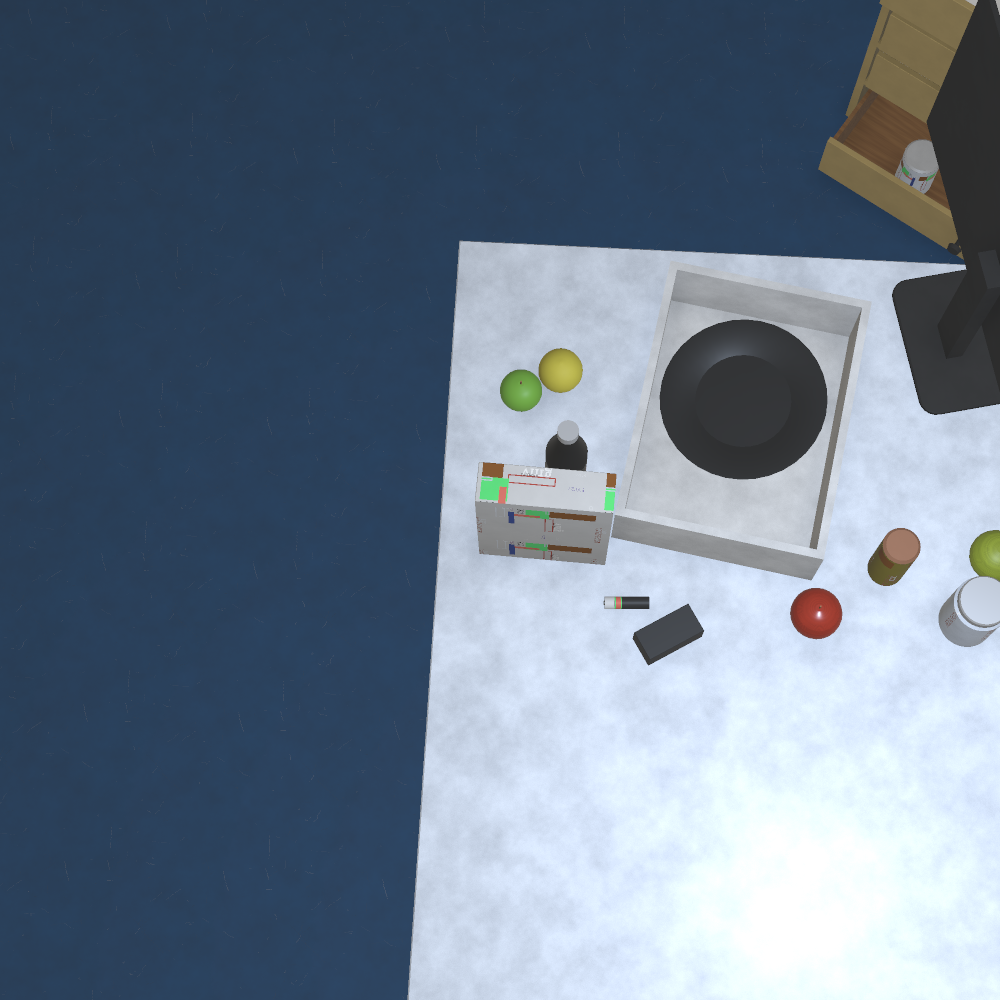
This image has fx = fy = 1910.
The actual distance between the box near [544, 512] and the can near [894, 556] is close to 0.5 m.
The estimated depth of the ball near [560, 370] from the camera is 2.8 m.
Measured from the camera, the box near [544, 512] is 2.6 m away.
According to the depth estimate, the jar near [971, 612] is 2.6 m from the camera.
